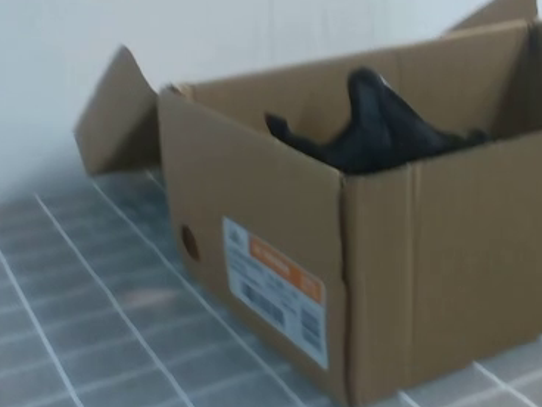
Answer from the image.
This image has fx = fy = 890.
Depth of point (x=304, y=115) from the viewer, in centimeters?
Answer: 61.5
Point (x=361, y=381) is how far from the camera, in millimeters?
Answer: 435
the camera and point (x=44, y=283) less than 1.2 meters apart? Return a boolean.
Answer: true
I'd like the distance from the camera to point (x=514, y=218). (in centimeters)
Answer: 45.1
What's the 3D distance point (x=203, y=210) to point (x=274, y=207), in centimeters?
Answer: 9.7
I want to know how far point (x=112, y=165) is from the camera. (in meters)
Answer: 0.730
